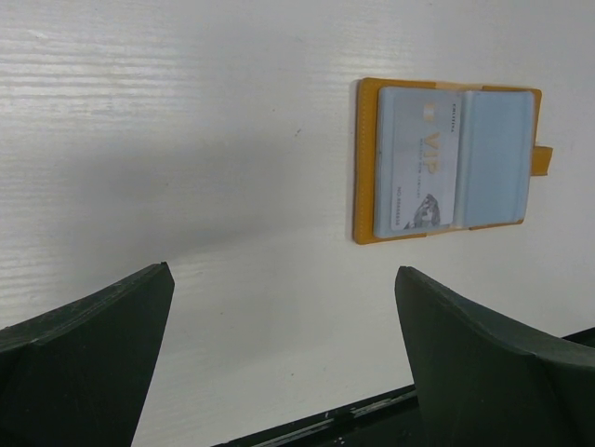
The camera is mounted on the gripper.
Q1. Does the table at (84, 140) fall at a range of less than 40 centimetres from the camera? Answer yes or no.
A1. yes

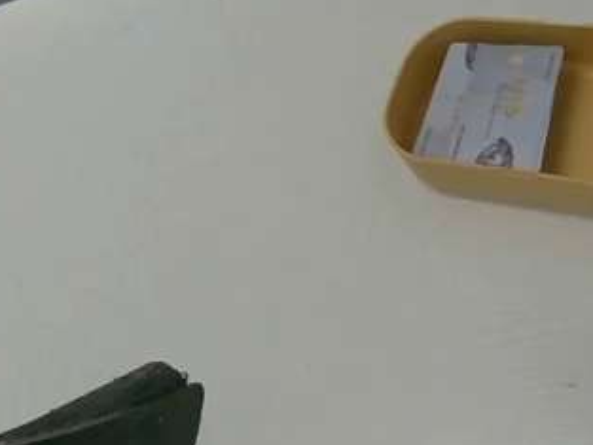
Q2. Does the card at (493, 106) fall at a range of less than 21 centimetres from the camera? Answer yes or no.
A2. no

